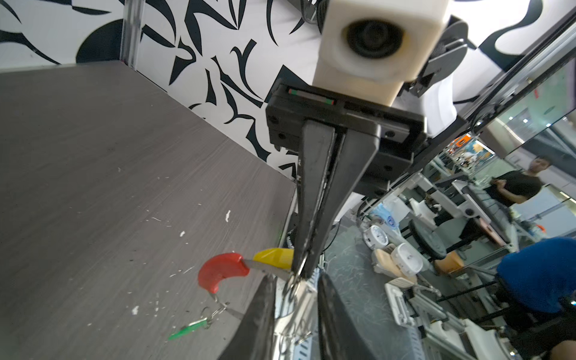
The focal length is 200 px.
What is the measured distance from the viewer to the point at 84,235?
33.1cm

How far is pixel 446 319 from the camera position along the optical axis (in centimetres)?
69.5

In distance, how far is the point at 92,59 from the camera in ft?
2.003

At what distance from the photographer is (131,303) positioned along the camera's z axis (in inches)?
12.23

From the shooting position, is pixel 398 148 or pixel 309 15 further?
pixel 309 15

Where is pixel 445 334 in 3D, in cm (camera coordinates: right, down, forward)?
(48.9, 49.8, 65.8)

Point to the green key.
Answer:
(188,327)

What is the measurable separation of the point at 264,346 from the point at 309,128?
0.095 meters

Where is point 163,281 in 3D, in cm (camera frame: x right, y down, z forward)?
(-23.0, 17.9, 35.0)

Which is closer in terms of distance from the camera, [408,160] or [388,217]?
[408,160]

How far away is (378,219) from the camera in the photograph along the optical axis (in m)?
0.856

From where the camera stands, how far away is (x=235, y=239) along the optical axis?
0.478 m

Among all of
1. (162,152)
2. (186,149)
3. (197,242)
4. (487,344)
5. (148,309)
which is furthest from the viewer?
(487,344)

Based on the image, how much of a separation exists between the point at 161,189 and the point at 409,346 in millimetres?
749

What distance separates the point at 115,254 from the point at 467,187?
78.9 centimetres

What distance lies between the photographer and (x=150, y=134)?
21.25 inches

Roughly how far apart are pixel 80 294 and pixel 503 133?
3.091 ft

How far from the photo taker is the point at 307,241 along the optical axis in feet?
0.348
